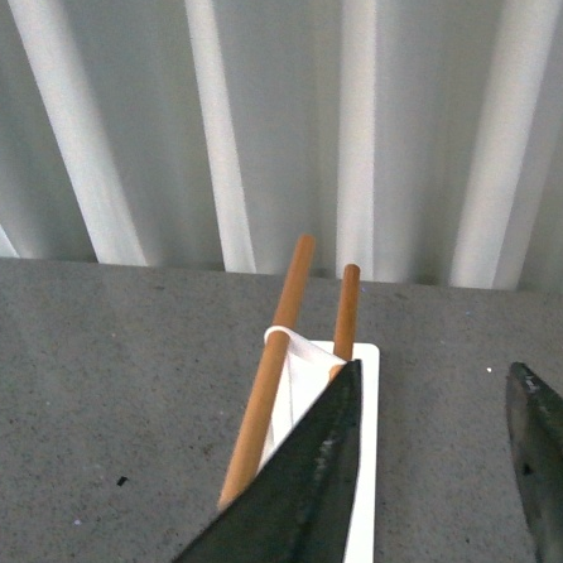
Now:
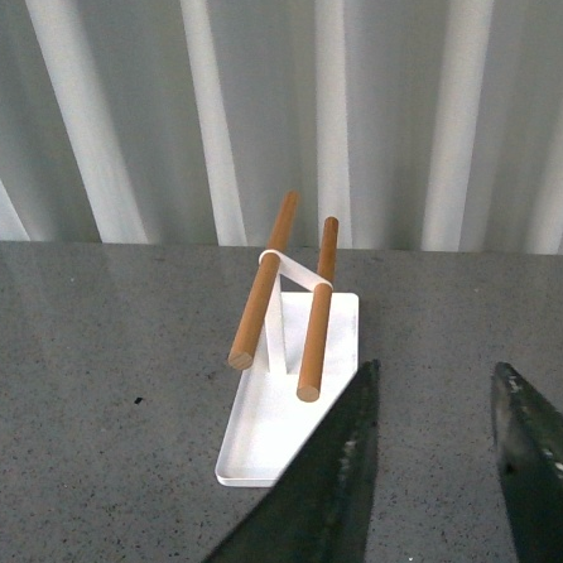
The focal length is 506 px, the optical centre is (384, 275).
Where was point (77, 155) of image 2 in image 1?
[68, 170]
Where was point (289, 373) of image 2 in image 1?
hidden
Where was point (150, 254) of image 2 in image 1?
[149, 280]
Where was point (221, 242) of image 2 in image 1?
[228, 268]
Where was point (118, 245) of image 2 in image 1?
[113, 267]
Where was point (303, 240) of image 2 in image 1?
[319, 267]
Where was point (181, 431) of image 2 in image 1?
[168, 527]
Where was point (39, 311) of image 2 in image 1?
[20, 351]
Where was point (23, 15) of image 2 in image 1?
[5, 10]
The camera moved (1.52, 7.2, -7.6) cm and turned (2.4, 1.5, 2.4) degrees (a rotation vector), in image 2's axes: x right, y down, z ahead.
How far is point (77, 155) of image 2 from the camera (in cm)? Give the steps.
Match in image 1: (68, 170)
Lens distortion: small
Corrected for the turn = (68, 170) rotated by (-2.4, -1.5, -2.4) degrees = (48, 204)
Shift in y = 204 − 155 = 49 px
Pixels from centre = 204 − 275 = -71 px
Depth = (focal length × move down − pixels from centre × move ahead) ÷ shift = (506 × 7.2 − (-71) × (-7.6)) ÷ 49 = (3643.2 − 539.6) ÷ 49 = 3103.6 ÷ 49 = 63.3 cm
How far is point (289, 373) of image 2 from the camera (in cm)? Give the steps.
Match in image 1: hidden, so can't triangulate
Estimated depth ≈ 48.5 cm
